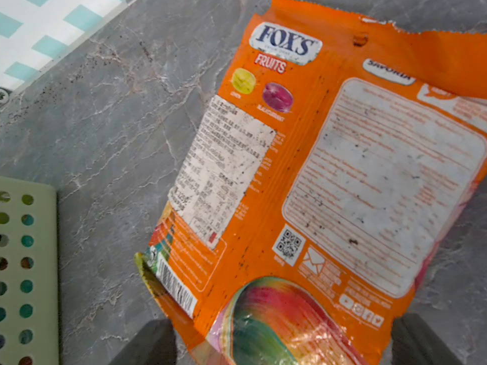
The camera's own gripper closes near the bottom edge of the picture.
How far does the arm still need to advance before the fingertips are even with the orange bag at (360, 120) in inches? A rough figure will do.
Around 3 inches.
Is the orange bag at (360, 120) on the left or right of the gripper as seen in the photo?
Right.
For the hand to aim right at the orange bag at (360, 120), up or down according to its camera?
Up.
